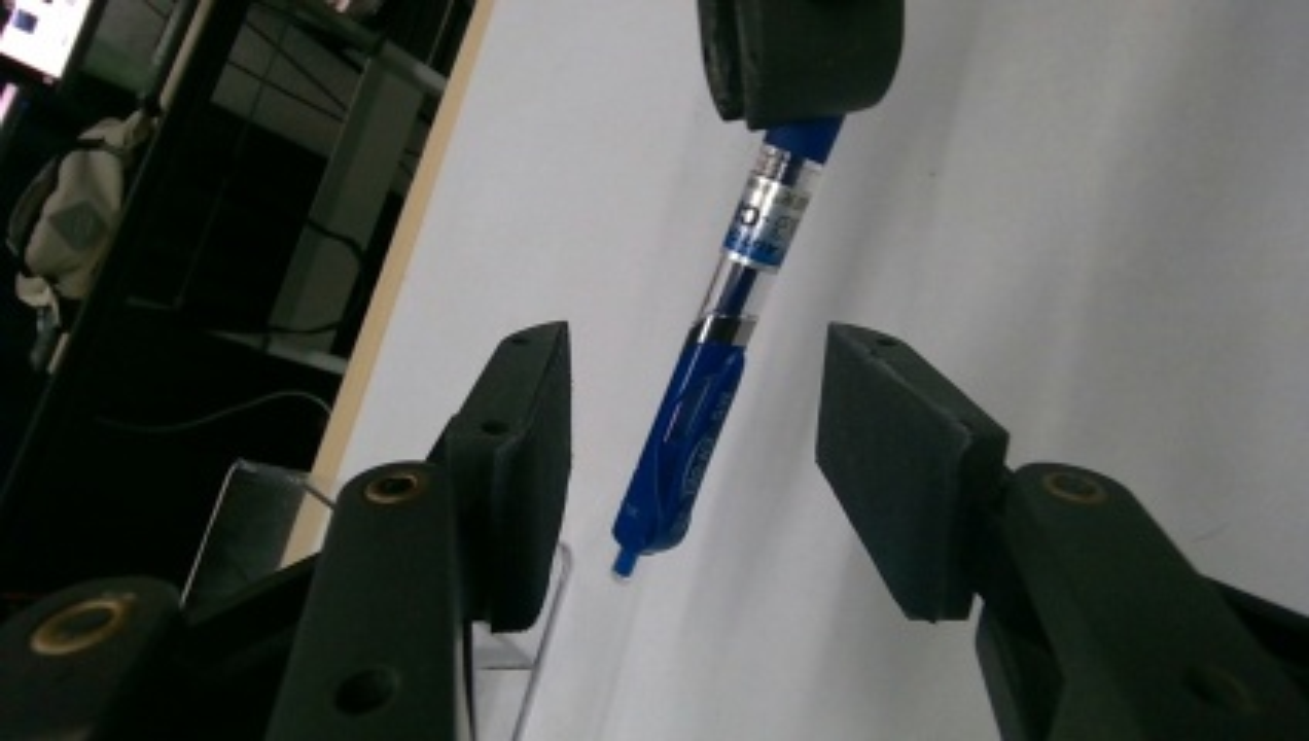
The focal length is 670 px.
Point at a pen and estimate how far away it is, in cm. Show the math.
Position in the image: (652, 520)
Opposite edges: (635, 566), (806, 122)
Apparent size = √((806 − 635)² + (566 − 122)²) = 476 px
Physical size ≈ 9.6 cm
Distance from the camera = focal length × physical size ÷ apparent size = 670 × 9.6 ÷ 476 = 13.5 cm
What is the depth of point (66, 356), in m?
0.868
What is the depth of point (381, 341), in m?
0.408
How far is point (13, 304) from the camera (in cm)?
113.0
